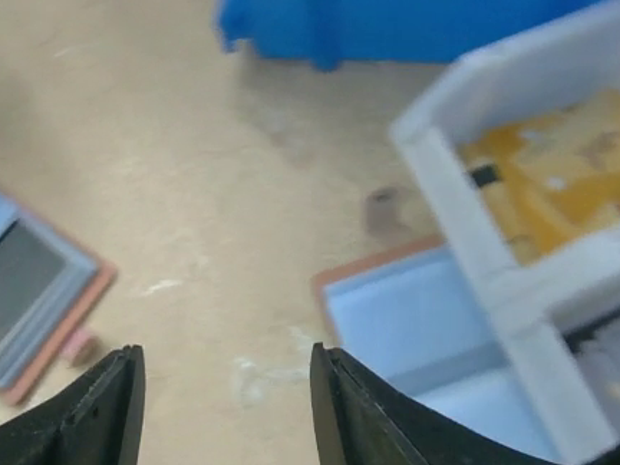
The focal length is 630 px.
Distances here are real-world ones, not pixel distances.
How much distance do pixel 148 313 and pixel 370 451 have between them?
0.310 m

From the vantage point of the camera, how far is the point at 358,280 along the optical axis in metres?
0.369

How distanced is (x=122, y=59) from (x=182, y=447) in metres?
0.277

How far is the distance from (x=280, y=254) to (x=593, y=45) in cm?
21.3

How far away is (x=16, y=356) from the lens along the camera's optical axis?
36.3 centimetres

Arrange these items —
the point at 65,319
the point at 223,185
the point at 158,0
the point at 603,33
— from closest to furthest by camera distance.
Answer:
the point at 603,33
the point at 65,319
the point at 223,185
the point at 158,0

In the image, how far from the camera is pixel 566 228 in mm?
376

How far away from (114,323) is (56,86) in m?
0.188

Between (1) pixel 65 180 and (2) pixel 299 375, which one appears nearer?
(2) pixel 299 375

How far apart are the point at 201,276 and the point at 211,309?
22mm

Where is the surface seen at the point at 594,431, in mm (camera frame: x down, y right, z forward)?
(93, 131, 307)

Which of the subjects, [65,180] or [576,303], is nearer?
[576,303]

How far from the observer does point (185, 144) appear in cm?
42.1

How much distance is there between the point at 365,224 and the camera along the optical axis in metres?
0.395

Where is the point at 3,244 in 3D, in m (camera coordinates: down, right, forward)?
(0.008, -0.199, 0.383)

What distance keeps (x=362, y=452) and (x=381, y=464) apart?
0.011 metres

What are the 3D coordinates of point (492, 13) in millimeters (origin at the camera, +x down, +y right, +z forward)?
(-128, 105, 375)

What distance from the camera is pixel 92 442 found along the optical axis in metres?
0.092

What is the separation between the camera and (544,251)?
0.371 meters

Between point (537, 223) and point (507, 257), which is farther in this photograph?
point (537, 223)

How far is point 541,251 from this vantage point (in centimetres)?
37.2

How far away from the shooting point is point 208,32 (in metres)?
0.452

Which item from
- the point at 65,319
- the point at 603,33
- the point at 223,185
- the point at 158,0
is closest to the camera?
the point at 603,33
